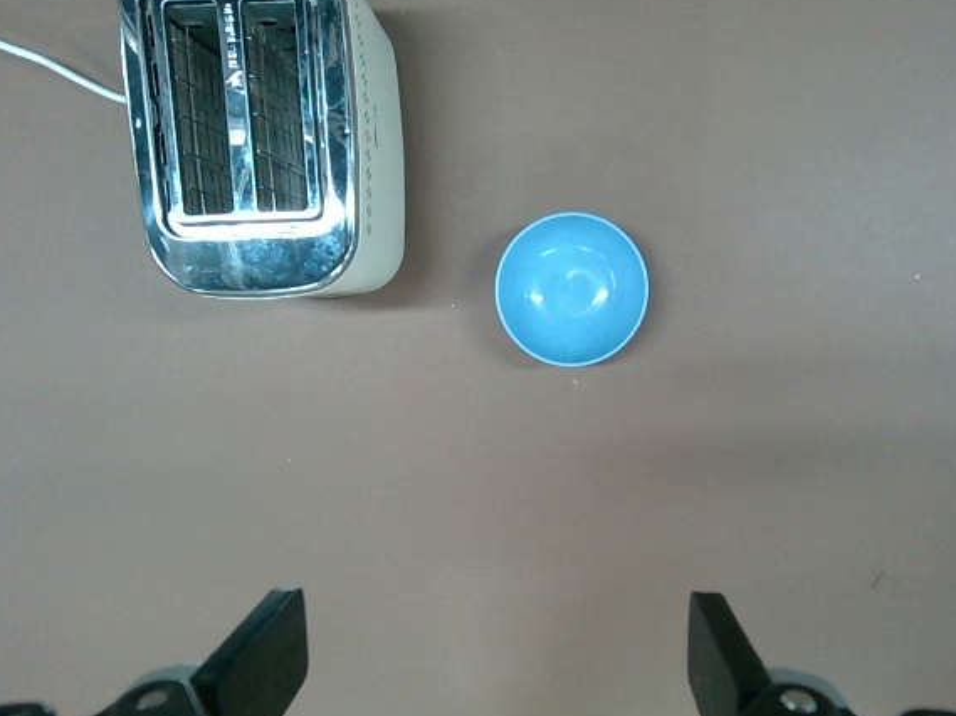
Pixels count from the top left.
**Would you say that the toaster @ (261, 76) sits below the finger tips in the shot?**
No.

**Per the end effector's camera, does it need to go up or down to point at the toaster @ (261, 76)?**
Camera frame says up.

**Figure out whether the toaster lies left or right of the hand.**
Looks like left.

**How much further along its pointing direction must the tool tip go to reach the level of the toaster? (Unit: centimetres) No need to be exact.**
It's 32 cm.

